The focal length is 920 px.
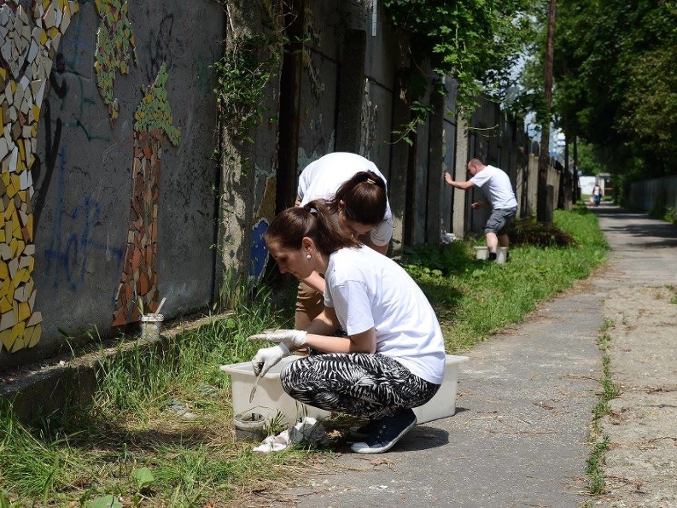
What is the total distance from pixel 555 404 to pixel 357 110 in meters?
4.95

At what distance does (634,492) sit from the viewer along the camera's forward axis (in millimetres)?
3923

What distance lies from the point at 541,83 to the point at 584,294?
25.6 m

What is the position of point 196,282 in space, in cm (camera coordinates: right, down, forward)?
(-100, 20, 652)

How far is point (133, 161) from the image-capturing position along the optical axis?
5501 millimetres

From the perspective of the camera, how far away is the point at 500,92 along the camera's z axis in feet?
63.7

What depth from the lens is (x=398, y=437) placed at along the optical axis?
4514 millimetres

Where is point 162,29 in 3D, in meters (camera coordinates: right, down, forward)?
(-1.11, -1.42, 5.82)

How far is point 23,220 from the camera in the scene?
14.5 ft

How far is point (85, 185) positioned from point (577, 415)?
3.09 m

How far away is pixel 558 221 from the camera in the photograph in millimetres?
26737

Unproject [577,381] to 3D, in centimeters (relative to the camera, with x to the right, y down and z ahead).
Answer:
(165, 88, 635)

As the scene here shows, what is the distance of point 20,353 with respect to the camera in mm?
4511

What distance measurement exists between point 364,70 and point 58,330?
587cm

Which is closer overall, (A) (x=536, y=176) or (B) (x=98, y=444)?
(B) (x=98, y=444)

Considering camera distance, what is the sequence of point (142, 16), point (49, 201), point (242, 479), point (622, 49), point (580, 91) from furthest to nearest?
point (580, 91) → point (622, 49) → point (142, 16) → point (49, 201) → point (242, 479)

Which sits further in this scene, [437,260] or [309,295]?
[437,260]

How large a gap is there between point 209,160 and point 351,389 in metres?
2.84

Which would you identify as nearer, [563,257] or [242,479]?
[242,479]

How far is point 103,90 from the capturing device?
16.7 feet

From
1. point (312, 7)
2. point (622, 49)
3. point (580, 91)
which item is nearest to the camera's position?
point (312, 7)

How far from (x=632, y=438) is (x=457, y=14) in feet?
22.9

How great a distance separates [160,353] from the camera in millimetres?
5535
